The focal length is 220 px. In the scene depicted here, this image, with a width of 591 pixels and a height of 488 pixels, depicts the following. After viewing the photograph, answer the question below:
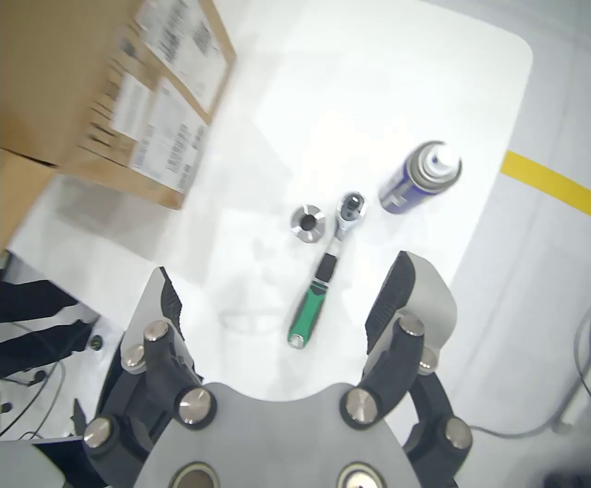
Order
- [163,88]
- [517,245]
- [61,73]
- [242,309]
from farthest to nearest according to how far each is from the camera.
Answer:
1. [517,245]
2. [242,309]
3. [163,88]
4. [61,73]

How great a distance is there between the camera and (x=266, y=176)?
30.4 centimetres

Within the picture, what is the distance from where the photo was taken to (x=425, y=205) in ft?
0.888

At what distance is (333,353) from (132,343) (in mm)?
249

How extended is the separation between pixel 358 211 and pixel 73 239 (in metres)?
0.452

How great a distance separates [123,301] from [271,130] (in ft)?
1.095

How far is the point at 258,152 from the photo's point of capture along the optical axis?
0.307 m

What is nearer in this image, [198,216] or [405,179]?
[405,179]

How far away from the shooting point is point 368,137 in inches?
11.16

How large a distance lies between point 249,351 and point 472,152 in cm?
38.2

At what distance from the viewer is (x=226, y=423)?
5.4cm

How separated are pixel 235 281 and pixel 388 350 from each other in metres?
0.258

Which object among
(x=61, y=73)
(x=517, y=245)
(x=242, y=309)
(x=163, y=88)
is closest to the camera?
(x=61, y=73)

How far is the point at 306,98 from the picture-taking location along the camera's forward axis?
299 mm

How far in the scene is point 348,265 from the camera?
28.2 centimetres

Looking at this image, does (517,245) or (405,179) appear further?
(517,245)

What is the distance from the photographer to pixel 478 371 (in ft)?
2.501

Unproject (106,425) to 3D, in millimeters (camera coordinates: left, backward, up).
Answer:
(54, -61, -55)

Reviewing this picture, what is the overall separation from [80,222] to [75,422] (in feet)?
2.520

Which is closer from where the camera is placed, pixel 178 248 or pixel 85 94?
pixel 85 94

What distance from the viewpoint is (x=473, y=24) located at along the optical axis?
262 mm

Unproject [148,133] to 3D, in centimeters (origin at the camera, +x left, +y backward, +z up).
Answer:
(15.5, -23.6, 11.6)

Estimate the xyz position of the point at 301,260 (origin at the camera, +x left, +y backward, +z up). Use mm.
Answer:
(-14, -292, -28)
